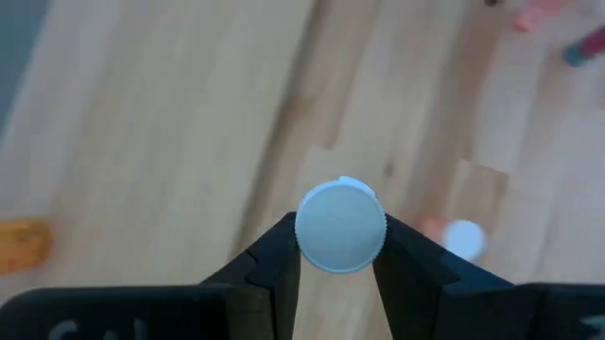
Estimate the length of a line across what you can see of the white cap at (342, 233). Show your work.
True size ≈ 2.7 cm
Edge pixels: (325, 182), (356, 271)
Size in the image = sqrt((356 - 325)^2 + (271 - 182)^2) = 94 px
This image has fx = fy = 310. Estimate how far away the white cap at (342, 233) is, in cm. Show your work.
Distance = focal length * true size / size in the image = 310 * 2.7 / 94 = 8.9 cm
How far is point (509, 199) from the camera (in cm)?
26.5
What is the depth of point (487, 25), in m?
0.273
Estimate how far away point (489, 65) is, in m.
0.271
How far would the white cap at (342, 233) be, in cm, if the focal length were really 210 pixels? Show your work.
Distance = focal length * true size / size in the image = 210 * 2.7 / 94 = 6.0 cm
